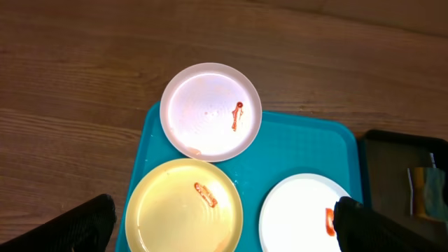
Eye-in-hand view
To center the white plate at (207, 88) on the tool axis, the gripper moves 34 millimeters left and 54 millimeters down.
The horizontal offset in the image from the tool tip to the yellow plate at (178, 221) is 77 millimeters left.
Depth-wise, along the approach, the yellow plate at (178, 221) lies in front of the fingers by 197 millimeters.
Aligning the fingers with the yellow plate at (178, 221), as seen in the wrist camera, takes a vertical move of 234 millimeters down.
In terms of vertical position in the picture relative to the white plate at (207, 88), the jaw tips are further down.
